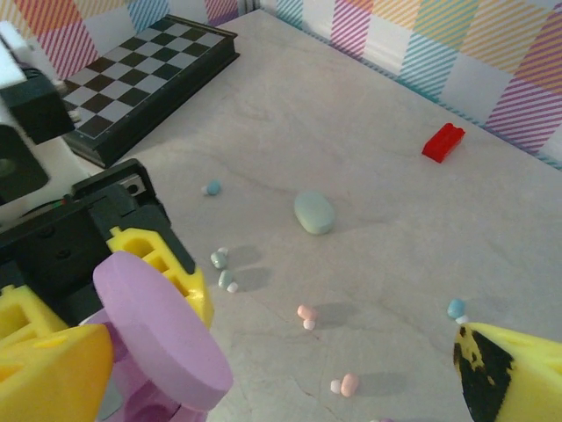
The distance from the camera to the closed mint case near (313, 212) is 42.6cm.
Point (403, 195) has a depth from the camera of 47.0cm.
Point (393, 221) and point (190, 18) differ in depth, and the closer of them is point (393, 221).
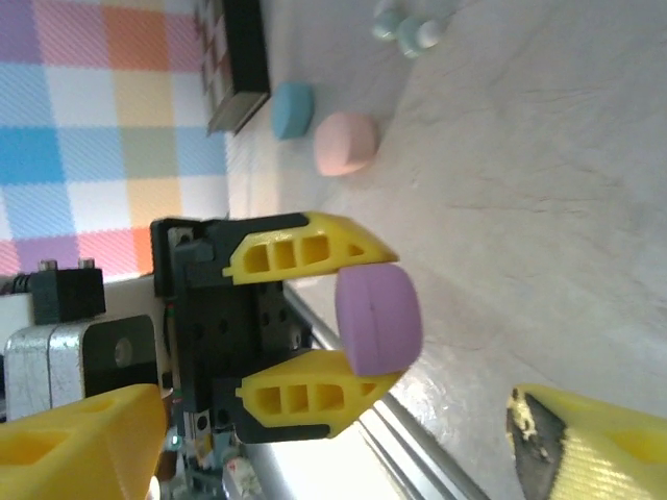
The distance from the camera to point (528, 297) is 18.9cm.
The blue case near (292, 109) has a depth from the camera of 36.0cm.
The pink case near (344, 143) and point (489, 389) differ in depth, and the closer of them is point (489, 389).
